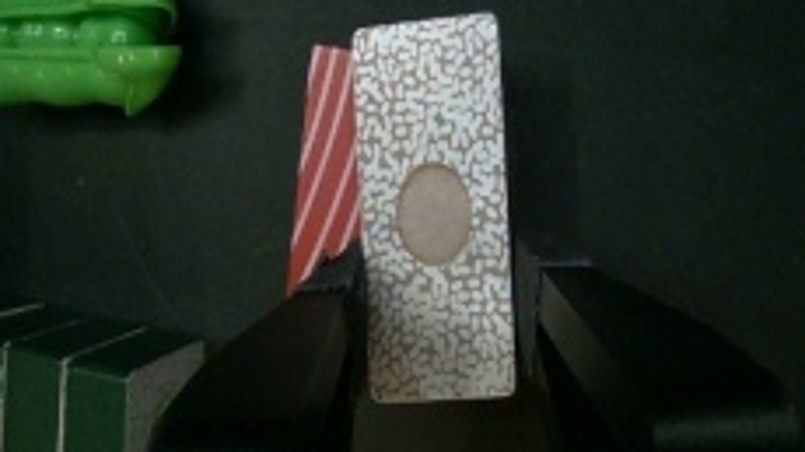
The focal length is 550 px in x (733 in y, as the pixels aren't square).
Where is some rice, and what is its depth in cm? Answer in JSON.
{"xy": [435, 204], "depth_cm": 12.9}
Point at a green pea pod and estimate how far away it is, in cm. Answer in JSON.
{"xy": [68, 36], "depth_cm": 17.3}
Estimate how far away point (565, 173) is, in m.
0.174
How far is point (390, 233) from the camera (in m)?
0.130
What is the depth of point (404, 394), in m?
0.131
